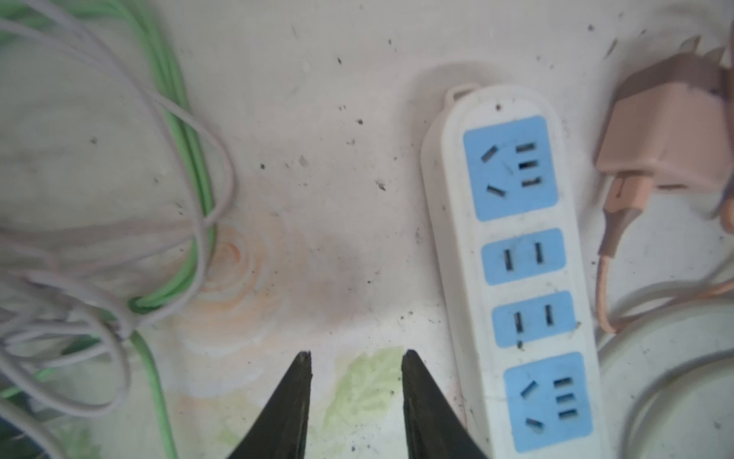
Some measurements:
Please estimate the fingertips' distance from the white power strip. Round it.
8 cm.

